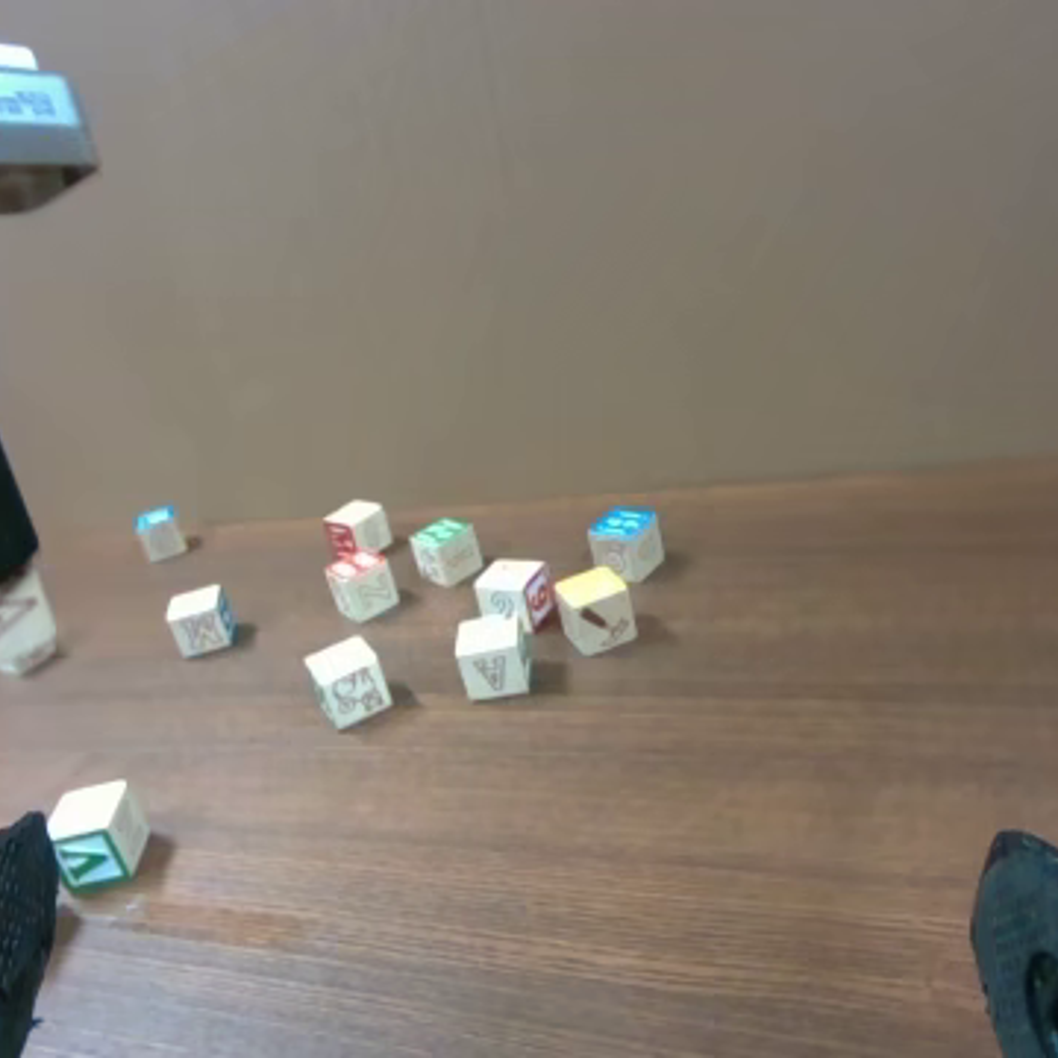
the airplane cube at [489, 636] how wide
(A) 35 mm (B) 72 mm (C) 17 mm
A
